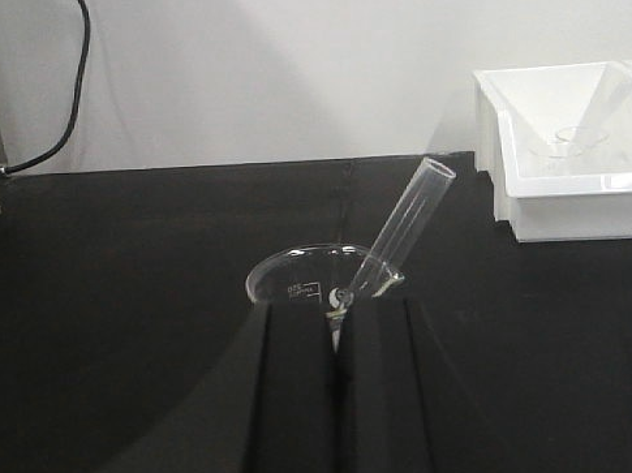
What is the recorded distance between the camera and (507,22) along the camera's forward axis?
733mm

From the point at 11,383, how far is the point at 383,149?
509mm

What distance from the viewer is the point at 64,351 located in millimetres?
487

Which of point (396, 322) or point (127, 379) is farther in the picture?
point (127, 379)

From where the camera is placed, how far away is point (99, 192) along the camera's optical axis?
79.5 cm

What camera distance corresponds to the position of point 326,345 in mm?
100

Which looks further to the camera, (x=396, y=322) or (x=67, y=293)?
(x=67, y=293)

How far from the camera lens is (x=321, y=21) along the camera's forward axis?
0.755 m

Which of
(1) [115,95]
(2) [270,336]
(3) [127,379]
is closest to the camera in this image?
(2) [270,336]

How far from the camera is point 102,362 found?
1.536 feet

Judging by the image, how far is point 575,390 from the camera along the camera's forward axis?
1.281 ft

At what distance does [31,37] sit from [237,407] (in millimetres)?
840

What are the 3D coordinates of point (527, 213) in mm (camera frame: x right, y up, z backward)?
(181, 20, -545)

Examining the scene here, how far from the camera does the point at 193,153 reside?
84.6 cm

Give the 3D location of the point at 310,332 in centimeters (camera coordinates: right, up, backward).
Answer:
(-0.1, -1.5, -10.3)

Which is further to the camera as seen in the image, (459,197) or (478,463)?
(459,197)

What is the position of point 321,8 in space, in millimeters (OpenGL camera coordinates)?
(7, 272, -749)

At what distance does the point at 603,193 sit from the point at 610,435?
0.224 metres

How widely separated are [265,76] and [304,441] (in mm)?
747

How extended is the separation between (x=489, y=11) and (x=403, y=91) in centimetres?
13.7

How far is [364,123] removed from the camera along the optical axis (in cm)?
80.4

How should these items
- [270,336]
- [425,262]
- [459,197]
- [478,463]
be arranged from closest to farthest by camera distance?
[478,463] < [270,336] < [425,262] < [459,197]

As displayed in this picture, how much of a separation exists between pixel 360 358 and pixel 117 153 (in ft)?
2.687
